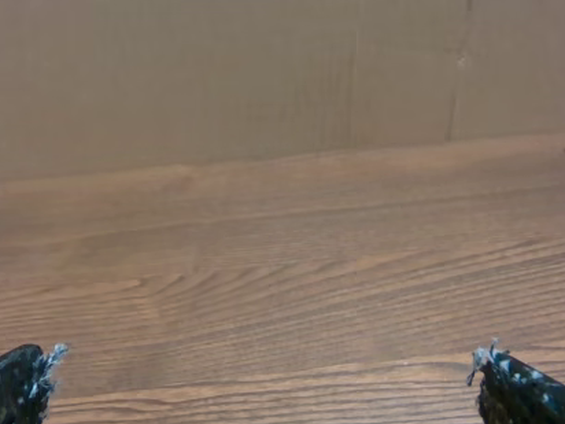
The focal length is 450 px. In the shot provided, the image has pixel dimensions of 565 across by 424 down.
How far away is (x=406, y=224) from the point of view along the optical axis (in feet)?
1.487

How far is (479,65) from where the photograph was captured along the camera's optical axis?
0.592m

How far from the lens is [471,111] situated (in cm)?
62.4

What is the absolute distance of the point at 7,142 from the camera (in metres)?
0.572

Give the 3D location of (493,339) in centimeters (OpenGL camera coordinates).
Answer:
(14.9, -9.1, -31.9)

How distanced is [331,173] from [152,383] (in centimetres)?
34.7

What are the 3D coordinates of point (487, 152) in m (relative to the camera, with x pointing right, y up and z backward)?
(0.270, 0.078, -0.593)

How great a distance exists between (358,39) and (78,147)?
0.389 metres

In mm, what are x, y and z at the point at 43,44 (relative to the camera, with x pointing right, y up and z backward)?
(-285, 200, -521)

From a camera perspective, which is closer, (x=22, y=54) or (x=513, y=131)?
(x=22, y=54)

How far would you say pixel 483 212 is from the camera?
1.532 feet

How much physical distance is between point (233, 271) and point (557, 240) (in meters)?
0.301

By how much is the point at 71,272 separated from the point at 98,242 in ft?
0.165

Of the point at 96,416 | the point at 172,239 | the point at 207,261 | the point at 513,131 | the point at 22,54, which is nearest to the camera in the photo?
the point at 96,416

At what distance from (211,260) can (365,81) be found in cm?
32.4

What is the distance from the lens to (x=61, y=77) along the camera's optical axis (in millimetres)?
541

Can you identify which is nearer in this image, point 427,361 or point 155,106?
point 427,361

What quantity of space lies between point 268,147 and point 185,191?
0.449 ft

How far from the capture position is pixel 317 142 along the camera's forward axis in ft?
2.029

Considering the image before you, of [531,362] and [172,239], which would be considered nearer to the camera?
[531,362]

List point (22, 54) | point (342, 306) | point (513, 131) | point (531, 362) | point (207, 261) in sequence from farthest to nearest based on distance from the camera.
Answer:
point (513, 131), point (22, 54), point (207, 261), point (342, 306), point (531, 362)

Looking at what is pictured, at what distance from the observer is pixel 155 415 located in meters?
0.276

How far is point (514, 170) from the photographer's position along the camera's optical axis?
1.789ft
